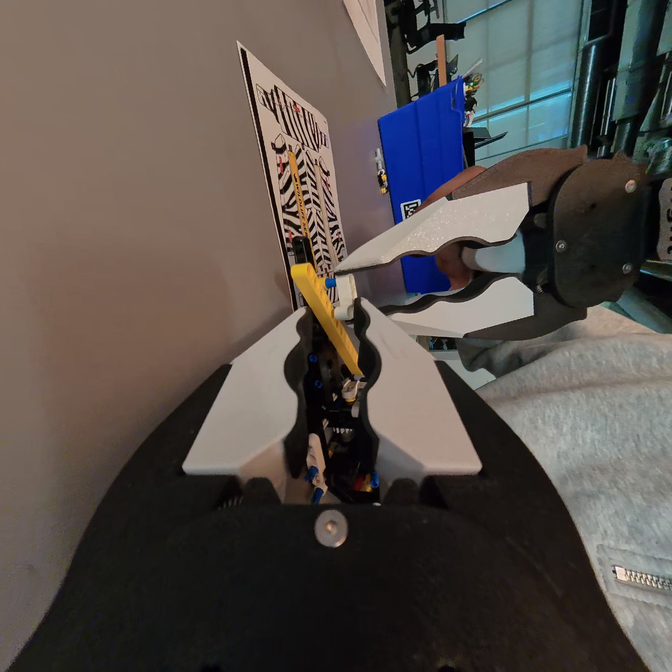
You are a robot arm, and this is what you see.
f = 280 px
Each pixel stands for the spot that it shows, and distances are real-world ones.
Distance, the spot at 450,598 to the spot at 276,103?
218 mm
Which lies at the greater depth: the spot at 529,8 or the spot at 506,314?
The spot at 529,8
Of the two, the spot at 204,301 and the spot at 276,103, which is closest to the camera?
The spot at 204,301
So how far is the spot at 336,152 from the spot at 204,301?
203 mm
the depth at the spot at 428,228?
137 mm
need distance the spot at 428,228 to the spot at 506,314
65 mm
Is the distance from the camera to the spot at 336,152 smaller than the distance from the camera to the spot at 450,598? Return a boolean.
False
